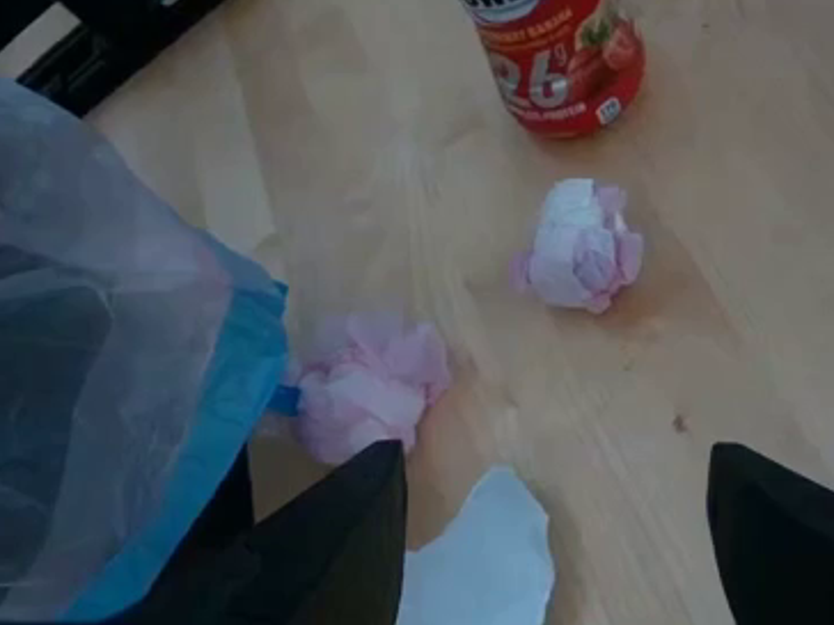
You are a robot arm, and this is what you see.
<question>Out of the crumpled pink wad and the red-labelled bottle, which is closer to where the gripper's fingertips are?</question>
<answer>The crumpled pink wad.</answer>
<question>If the robot moves its gripper to the left, does the gripper head toward the flat white paper scrap?</question>
<answer>Yes.</answer>
<question>Would moving the gripper ahead by 300 mm leave its fingertips short of the flat white paper scrap?</question>
<answer>No.</answer>
<question>in the photo, does the red-labelled bottle have to go down or up to get to the flat white paper scrap?</question>
<answer>Down.</answer>
